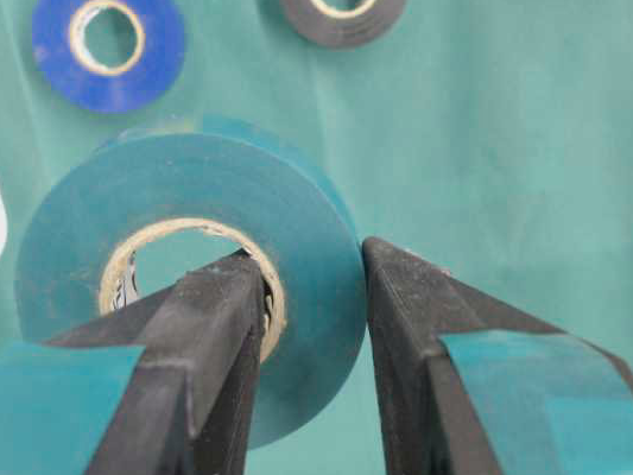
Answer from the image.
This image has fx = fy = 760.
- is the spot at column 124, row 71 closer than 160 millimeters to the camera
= No
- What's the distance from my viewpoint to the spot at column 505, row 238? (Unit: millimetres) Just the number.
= 423
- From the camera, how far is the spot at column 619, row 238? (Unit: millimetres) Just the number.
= 425
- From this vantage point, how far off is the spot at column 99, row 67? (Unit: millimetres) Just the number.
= 383
